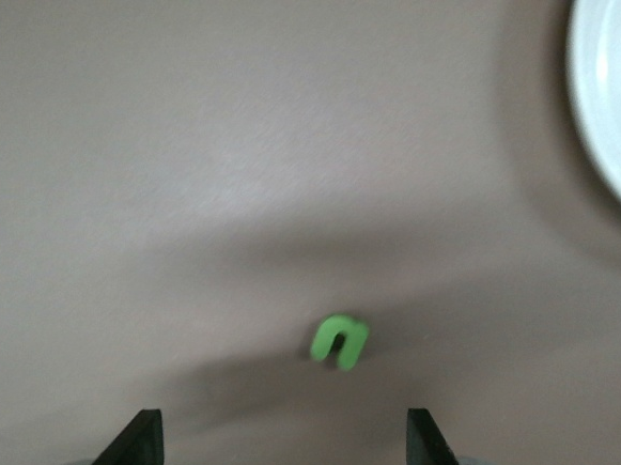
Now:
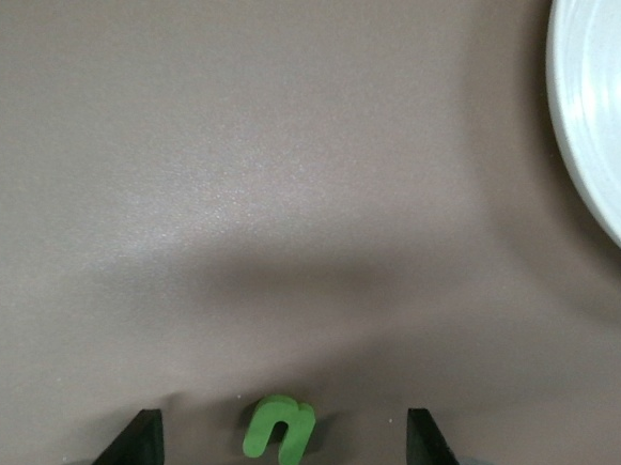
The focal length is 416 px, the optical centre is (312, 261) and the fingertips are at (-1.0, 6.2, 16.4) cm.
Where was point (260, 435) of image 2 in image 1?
[324, 342]
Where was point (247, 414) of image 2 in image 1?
[312, 328]
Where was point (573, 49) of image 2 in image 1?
[589, 43]
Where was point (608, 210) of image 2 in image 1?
[615, 172]
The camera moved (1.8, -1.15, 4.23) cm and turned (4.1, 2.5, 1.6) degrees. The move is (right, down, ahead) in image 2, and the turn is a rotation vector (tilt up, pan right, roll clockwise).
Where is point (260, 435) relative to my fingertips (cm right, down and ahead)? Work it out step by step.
Same point in image 1: (324, 342)
Lens distortion: small
Without the rotation = (324, 342) rotated by (-4.1, -2.5, -1.6) degrees = (309, 373)
Parallax in y = 373 - 435 = -62 px
Pixels from centre = 373 - 261 = 112 px
Depth = (focal length * move down - pixels from centre * move ahead) / parallax = (416 * (-1.15) - 112 * 4.23) / (-62) = (-478.4 - 473.76) / (-62) = -952.16 / (-62) = 15.4 cm
Right of the camera = (x - centre x) * depth / focal length = (260 - 312) * 15.4 / 416 = -1.9 cm
Down from the camera = (y - centre y) * depth / focal length = (435 - 261) * 15.4 / 416 = 6.4 cm
Offset = (right, down, depth) - fingertips = (-1.9, 6.4, 15.4) - (-1.0, 6.2, 16.4) = (-0.9, 0.2, -1.0) cm
Between the fingers? yes
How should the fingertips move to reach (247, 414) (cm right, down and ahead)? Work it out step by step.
Same point in image 1: (312, 328)
Lens distortion: small
Without the rotation = (312, 328) rotated by (-4.1, -2.5, -1.6) degrees = (296, 359)
Parallax in y = 359 - 414 = -55 px
Pixels from centre = 359 - 261 = 98 px
Depth = (focal length * move down - pixels from centre * move ahead) / parallax = (416 * (-1.15) - 98 * 4.23) / (-55) = (-478.4 - 414.54) / (-55) = -892.94 / (-55) = 16.2 cm
Right of the camera = (x - centre x) * depth / focal length = (247 - 312) * 16.2 / 416 = -2.5 cm
Down from the camera = (y - centre y) * depth / focal length = (414 - 261) * 16.2 / 416 = 6.0 cm
Offset = (right, down, depth) - fingertips = (-2.5, 6.0, 16.2) - (-1.0, 6.2, 16.4) = (-1.5, -0.2, -0.2) cm
Between the fingers? yes
